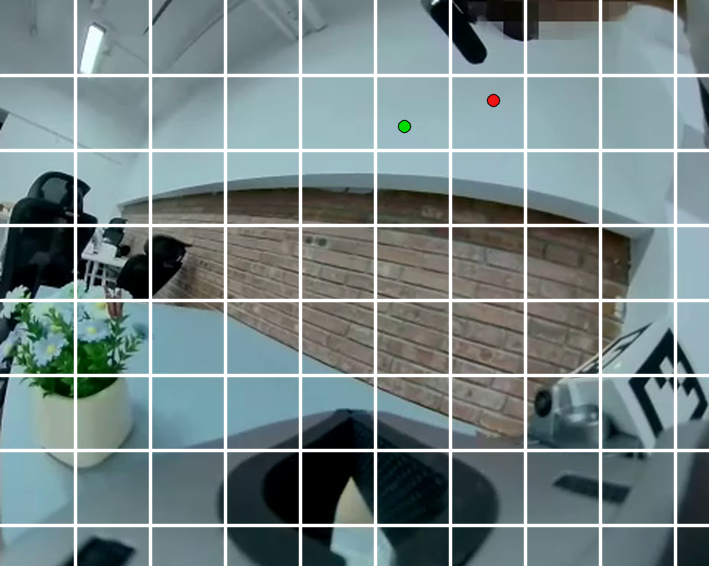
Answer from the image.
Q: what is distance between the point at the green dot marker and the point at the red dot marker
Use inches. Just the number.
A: 12.6
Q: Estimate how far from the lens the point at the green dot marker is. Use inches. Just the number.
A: 27.8
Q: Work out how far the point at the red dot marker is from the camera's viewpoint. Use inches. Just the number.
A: 23.4
